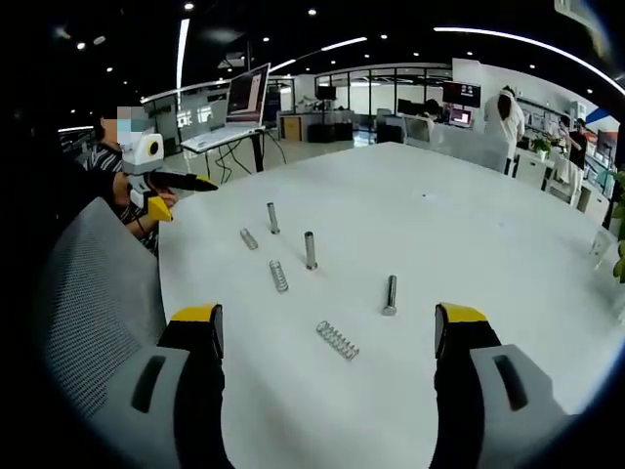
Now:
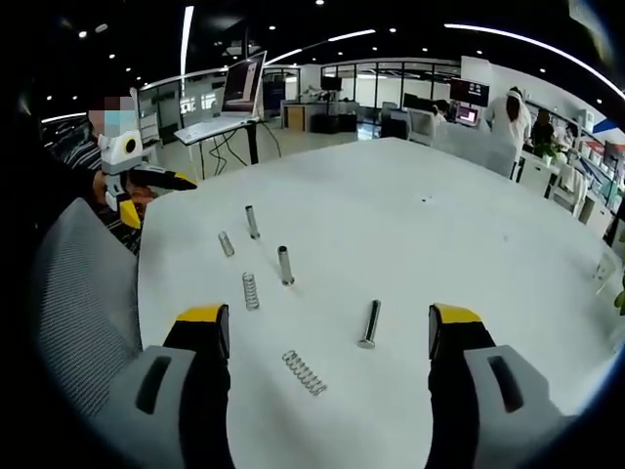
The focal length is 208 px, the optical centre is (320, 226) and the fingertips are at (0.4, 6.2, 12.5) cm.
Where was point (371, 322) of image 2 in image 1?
[390, 293]
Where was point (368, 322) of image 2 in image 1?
[388, 293]
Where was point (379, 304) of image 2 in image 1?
[395, 278]
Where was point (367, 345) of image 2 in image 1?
[389, 311]
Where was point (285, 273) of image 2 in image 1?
[310, 257]
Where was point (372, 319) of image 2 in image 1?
[391, 290]
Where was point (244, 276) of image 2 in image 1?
[271, 263]
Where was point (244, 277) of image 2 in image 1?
[271, 264]
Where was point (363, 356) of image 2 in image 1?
[386, 323]
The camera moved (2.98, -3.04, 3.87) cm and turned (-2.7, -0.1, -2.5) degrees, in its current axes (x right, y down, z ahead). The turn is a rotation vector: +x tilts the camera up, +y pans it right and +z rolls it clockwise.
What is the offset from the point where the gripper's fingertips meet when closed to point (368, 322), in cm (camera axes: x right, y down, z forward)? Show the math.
In image 1: (388, 293)
Lens distortion: too large to triangulate
Depth by eye ≈ 21.8 cm
Right of the camera ≈ 5.6 cm
Down from the camera ≈ 11.3 cm
From the fingertips = (right, down, depth) - fingertips = (5.6, 11.3, 21.8) - (0.4, 6.2, 12.5) = (5.2, 5.1, 9.3) cm
Would closing now pinch that exact spot? no
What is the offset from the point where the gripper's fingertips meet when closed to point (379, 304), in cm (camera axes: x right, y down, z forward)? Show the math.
In image 1: (395, 278)
Lens distortion: small
Without the rotation = (395, 278) rotated by (2.7, 0.1, 2.5) degrees = (392, 271)
Parallax in y = 271 - 304 = -33 px
Pixels from centre = 271 - 226 = 45 px
Depth = (focal length * move down - pixels from centre * move ahead) / parallax = (208 * (-3.04) - 45 * 3.87) / (-33) = (-632.32 - 174.15) / (-33) = -806.47 / (-33) = 24.4 cm
Right of the camera ≈ 7.5 cm
Down from the camera ≈ 10.0 cm
From the fingertips = (right, down, depth) - fingertips = (7.5, 10.0, 24.4) - (0.4, 6.2, 12.5) = (7.1, 3.8, 11.9) cm
Would closing now pinch that exact spot? no
